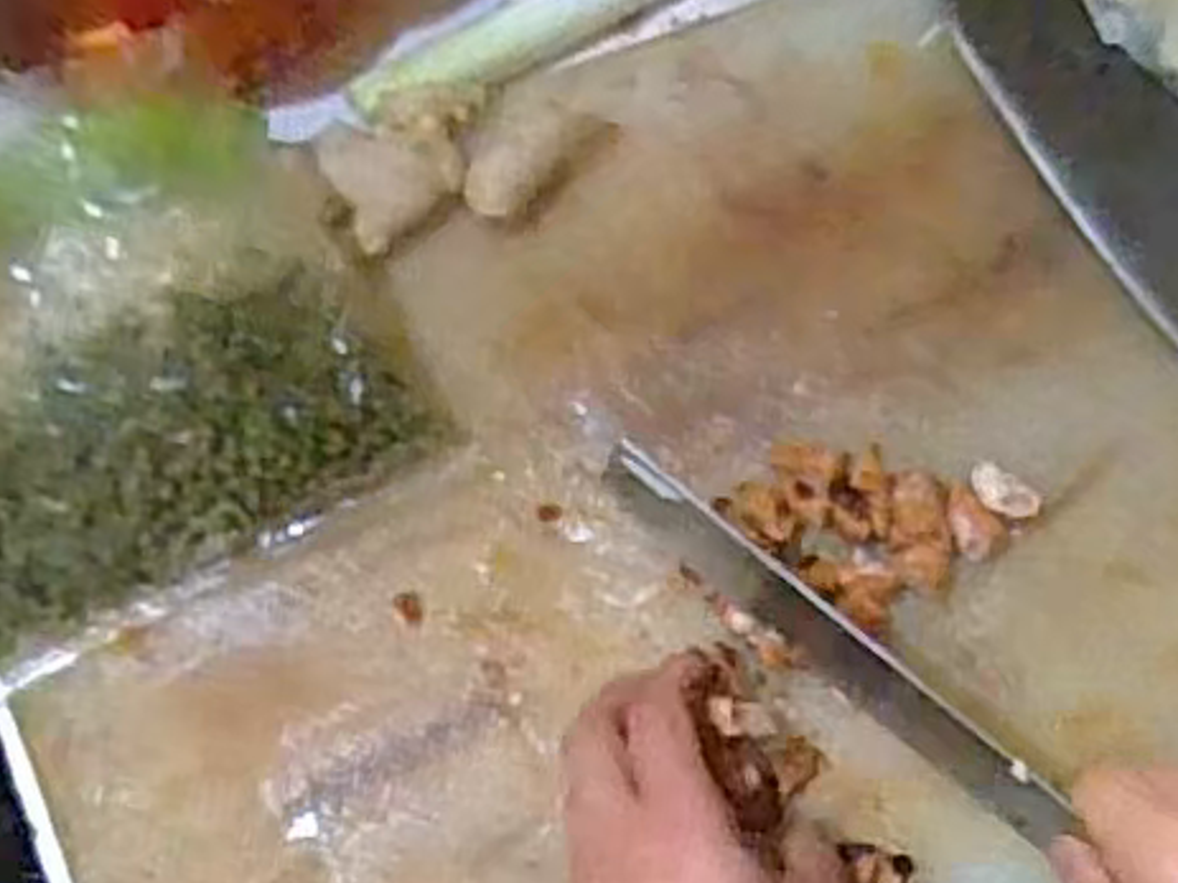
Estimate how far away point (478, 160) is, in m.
0.516
